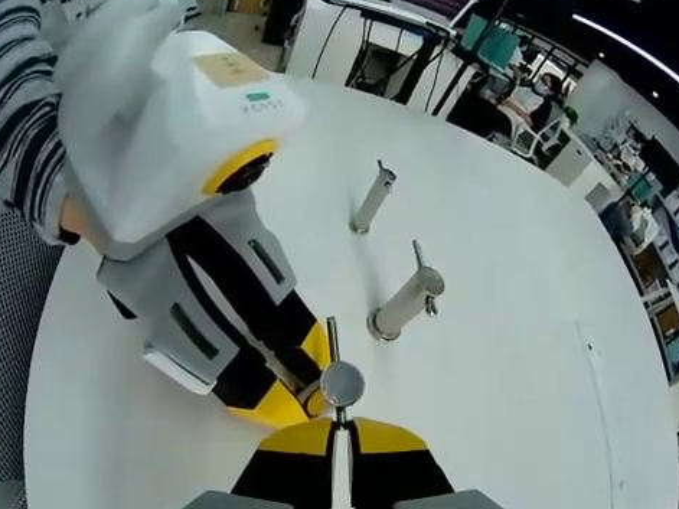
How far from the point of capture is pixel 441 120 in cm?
54.9

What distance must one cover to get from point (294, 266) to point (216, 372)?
0.399 ft

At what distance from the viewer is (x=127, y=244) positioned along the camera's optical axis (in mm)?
79

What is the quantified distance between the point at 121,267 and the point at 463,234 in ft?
1.053

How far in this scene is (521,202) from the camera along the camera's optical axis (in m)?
0.456

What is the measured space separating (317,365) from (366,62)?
2.471 meters

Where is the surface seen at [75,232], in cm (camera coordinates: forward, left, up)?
(9.5, 11.3, 1.3)

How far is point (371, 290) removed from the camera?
23.2 centimetres

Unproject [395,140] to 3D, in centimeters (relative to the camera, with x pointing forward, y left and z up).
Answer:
(40.6, -8.0, 16.1)

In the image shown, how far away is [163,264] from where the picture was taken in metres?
0.101

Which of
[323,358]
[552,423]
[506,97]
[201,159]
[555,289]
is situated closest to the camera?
[201,159]

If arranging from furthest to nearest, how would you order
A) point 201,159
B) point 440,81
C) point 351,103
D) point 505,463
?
1. point 440,81
2. point 351,103
3. point 505,463
4. point 201,159

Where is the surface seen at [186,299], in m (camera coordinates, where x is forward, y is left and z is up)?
(0.107, 0.059, -0.016)

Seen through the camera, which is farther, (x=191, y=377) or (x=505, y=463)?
(x=505, y=463)

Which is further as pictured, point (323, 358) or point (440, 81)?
point (440, 81)

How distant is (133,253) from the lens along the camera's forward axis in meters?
0.087

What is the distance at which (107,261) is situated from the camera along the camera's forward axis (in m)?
0.085

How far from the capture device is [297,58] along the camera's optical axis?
165.2 centimetres

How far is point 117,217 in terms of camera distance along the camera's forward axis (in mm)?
68

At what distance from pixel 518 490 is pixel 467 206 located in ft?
1.064

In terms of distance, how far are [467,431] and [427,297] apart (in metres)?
0.117

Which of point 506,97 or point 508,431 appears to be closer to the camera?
point 508,431

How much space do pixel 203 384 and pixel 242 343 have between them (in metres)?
0.024
